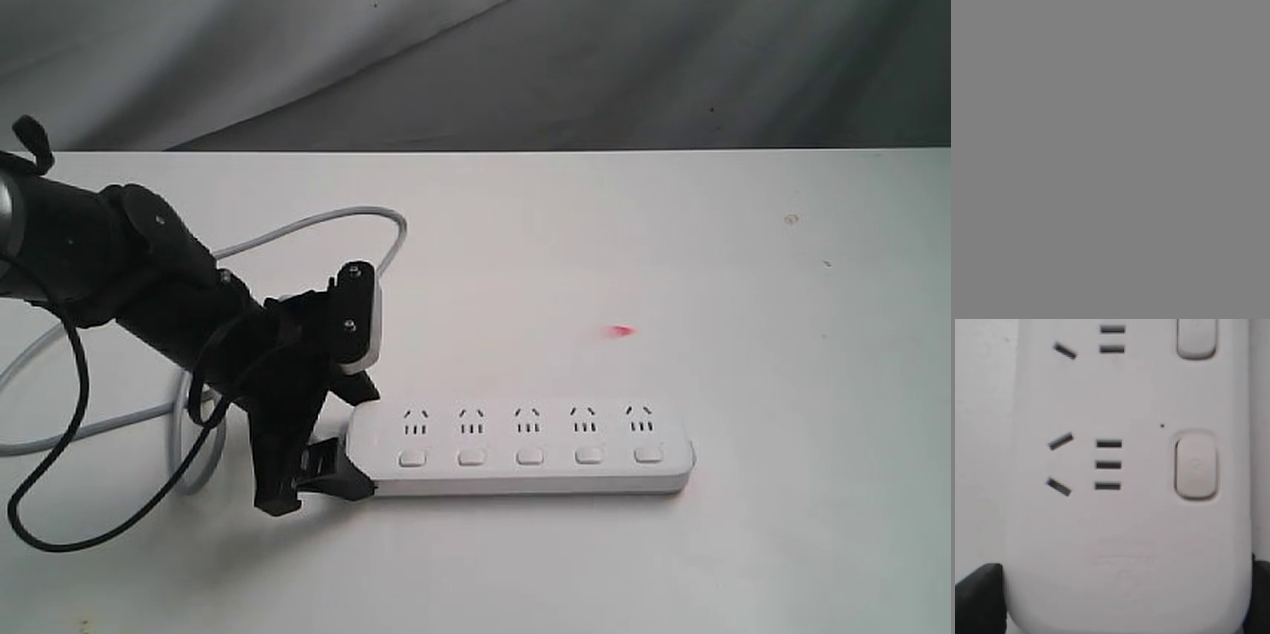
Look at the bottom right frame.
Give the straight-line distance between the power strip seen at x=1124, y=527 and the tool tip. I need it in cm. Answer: 2.5
